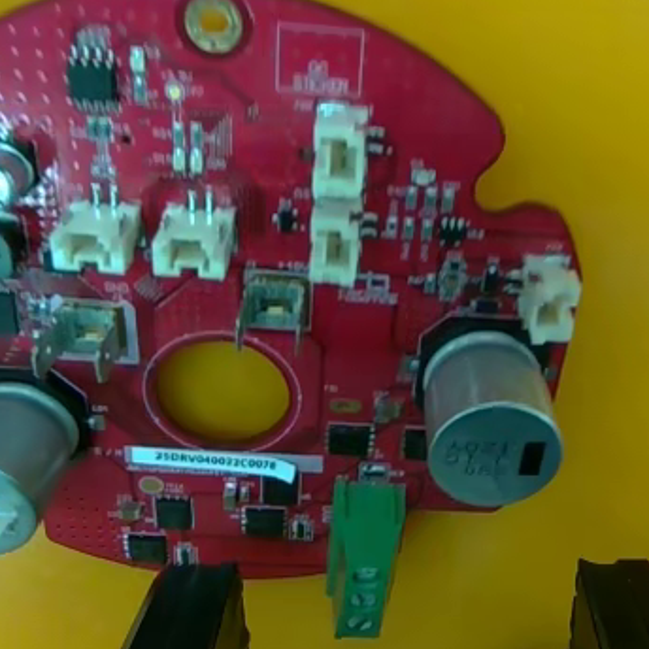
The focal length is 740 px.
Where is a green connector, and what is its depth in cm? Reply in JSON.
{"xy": [363, 555], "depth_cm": 10.1}
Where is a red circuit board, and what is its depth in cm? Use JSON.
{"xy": [263, 274], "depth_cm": 9.2}
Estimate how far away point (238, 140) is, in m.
0.084
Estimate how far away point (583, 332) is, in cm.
10.8
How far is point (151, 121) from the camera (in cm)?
8.3
